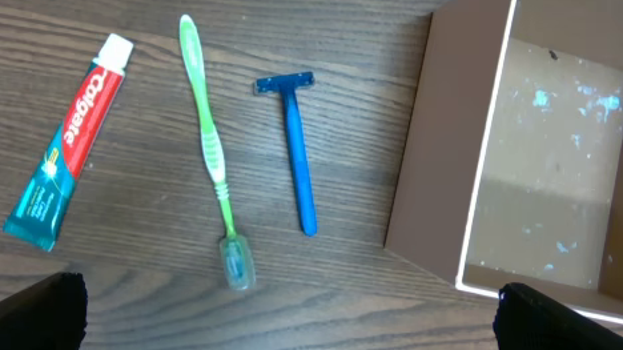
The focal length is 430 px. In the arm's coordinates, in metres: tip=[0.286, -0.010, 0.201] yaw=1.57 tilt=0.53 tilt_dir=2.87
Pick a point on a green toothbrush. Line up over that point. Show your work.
Green toothbrush: pixel (236, 252)
Spot straight below the gripper: (239, 211)
Error right in the image: about -0.002 m
Error up in the image: about -0.025 m
Image right, in the arm's axes = (cos(yaw), sin(yaw)) = (cos(1.57), sin(1.57)) = (0.001, 1.000)
Image up, in the arm's axes = (-sin(yaw), cos(yaw)) = (-1.000, 0.001)
Move = error right * image right + error up * image up = -0.002 * (0.001, 1.000) + (-0.025) * (-1.000, 0.001) = (0.025, -0.002) m
Target = tip + move = (0.286, -0.010) + (0.025, -0.002) = (0.311, -0.012) m
Length of the move = sqrt(0.025^2 + (-0.002)^2) = 0.025 m
Lined up already (within 0.02 m)? 0.025 >= 0.02, so no
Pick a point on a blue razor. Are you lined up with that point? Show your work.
Blue razor: pixel (282, 84)
Spot straight below the gripper: (239, 211)
Error right in the image: about 0.028 m
Error up in the image: about 0.088 m
Image right, in the arm's axes = (cos(yaw), sin(yaw)) = (cos(1.57), sin(1.57)) = (0.001, 1.000)
Image up, in the arm's axes = (-sin(yaw), cos(yaw)) = (-1.000, 0.001)
Move = error right * image right + error up * image up = 0.028 * (0.001, 1.000) + 0.088 * (-1.000, 0.001) = (-0.088, 0.028) m
Target = tip + move = (0.286, -0.010) + (-0.088, 0.028) = (0.198, 0.018) m
Length of the move = sqrt((-0.088)^2 + 0.028^2) = 0.092 m
Lined up (within 0.02 m)? 0.092 >= 0.02, so no
